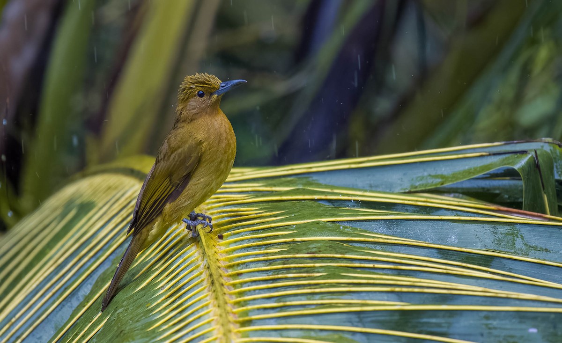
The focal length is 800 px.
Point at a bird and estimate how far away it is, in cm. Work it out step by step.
Position in the image: (183, 169)
Edges: (103, 310), (225, 81)
Size in pixels = sqrt((225 - 103)**2 + (310 - 81)**2) = 259 px
Actual size ~ 21.5 cm
Distance = focal length * actual size / size in pixels = 800 * 21.5 / 259 = 66.4 cm
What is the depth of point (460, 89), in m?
0.932
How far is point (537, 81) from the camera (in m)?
0.849
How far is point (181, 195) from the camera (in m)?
0.649
